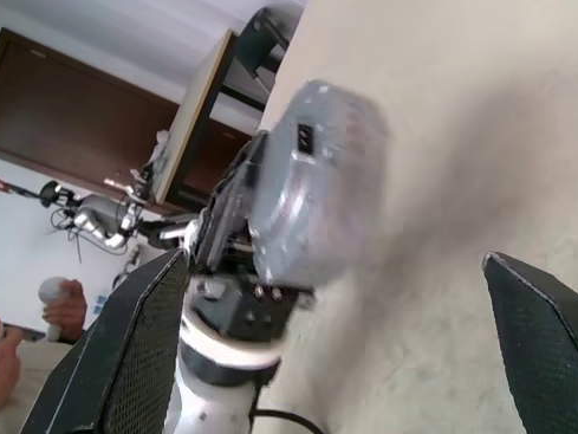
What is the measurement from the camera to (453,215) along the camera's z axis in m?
0.239

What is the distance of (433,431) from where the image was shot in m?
0.204

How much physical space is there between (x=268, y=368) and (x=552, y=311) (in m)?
0.194

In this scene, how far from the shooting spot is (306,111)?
0.150 meters

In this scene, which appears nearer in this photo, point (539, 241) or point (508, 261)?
point (508, 261)

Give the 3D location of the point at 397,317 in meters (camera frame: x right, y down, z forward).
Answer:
(0.058, 0.053, 0.250)

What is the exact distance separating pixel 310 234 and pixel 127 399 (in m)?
0.070

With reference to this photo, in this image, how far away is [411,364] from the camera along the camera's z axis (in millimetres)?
229

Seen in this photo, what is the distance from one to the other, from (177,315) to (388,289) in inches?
7.42

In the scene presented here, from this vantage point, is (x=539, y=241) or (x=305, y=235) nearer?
(x=305, y=235)

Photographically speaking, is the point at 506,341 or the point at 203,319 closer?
the point at 506,341

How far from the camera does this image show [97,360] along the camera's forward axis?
0.069 m

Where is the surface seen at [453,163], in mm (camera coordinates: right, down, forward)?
(89, -29, 253)

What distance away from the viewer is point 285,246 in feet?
0.446

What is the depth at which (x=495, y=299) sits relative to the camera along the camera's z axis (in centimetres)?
10.0

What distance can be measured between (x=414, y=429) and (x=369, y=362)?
48 millimetres

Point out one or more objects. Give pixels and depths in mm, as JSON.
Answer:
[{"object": "housing", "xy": [313, 186], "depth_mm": 133}]

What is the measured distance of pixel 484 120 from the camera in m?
0.245
